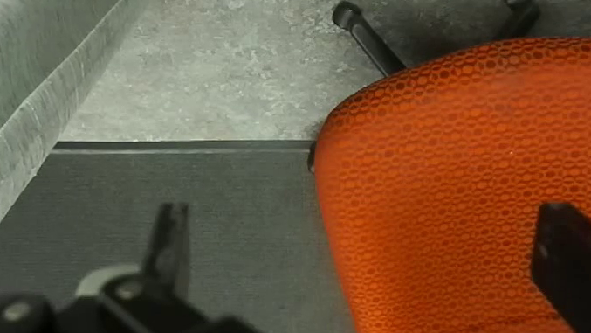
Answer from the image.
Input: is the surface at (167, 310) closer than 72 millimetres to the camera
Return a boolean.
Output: false
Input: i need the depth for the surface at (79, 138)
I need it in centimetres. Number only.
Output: 155
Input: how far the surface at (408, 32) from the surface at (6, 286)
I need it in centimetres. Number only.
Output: 129
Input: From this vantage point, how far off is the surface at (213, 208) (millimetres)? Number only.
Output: 1637
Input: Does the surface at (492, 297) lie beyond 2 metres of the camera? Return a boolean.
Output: false
